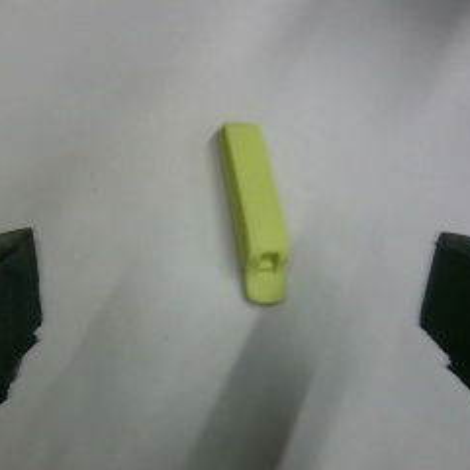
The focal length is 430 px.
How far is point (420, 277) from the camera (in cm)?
14.7
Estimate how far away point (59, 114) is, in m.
0.151
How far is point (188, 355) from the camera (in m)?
0.122
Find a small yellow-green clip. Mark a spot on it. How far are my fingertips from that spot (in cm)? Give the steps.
Where the fingertips would meet: pixel (228, 263), depth ~ 11.4 cm
Small yellow-green clip: pixel (251, 185), depth ~ 13.8 cm
Forward = object depth - fingertip depth = 13.8 - 11.4 = 2.4 cm
Right of the fingertips ~ 1.0 cm
Down from the fingertips ~ -2.4 cm
Distance = sqrt(forward**2 + right**2 + down**2) = sqrt(2.4**2 + 1.0**2 + (-2.4)**2) = 3.5 cm
